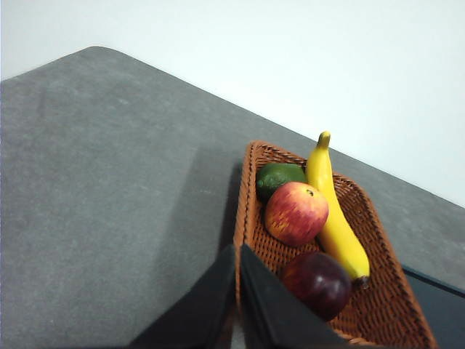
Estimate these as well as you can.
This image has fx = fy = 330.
**Left/right offset of the plum at column 317, row 284 with respect to the end effector? Roughly is fine.**
Right: 3 in

**I'd like the distance from the camera to the red-orange apple at column 296, row 212. Roughly is fine.**
14 in

**How deep is the green fruit at column 280, row 177 relative to the fingertips, in the gripper's pointing direction? Roughly is fine.**
11 in

**How far ahead of your fingertips is the plum at column 317, row 284, counting only the way the gripper faces? Roughly is fine.**
5 in

**Could you work out how far sideways the hand must move to line up with the green fruit at column 280, row 177? Roughly is fine.**
Right: 2 in

